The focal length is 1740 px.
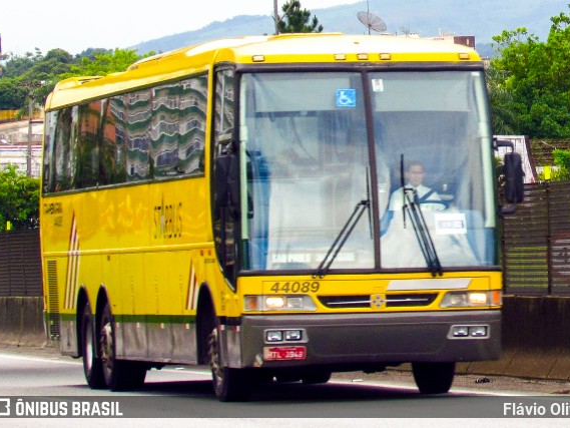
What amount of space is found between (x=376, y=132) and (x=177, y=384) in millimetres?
5961

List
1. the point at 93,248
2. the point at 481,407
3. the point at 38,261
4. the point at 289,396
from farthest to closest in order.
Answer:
the point at 38,261, the point at 93,248, the point at 289,396, the point at 481,407

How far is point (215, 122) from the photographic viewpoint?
16.0 m

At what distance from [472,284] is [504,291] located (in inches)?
177

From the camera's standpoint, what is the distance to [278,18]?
169 ft

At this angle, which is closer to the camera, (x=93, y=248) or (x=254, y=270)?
(x=254, y=270)

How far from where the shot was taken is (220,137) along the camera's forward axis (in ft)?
51.9

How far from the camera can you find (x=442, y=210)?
1560 centimetres

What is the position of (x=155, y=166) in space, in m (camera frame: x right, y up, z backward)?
(-1.34, 0.49, -18.05)

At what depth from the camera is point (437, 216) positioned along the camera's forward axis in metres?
15.6

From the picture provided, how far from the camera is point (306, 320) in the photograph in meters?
15.2

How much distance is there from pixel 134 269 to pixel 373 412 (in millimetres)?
5209

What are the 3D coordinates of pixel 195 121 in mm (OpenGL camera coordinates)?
(-854, 883, -16691)

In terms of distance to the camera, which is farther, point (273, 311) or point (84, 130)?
point (84, 130)

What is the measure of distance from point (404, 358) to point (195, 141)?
3.03 metres

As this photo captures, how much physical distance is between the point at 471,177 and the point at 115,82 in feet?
18.6

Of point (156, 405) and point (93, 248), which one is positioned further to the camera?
point (93, 248)

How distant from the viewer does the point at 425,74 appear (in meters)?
16.0

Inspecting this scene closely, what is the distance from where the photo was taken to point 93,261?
20.9 metres

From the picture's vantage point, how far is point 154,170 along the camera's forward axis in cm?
1810

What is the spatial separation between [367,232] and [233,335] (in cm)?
149

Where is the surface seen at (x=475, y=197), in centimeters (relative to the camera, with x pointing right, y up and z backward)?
(172, 14, -1572)

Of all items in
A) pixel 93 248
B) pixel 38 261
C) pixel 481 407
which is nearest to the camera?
pixel 481 407
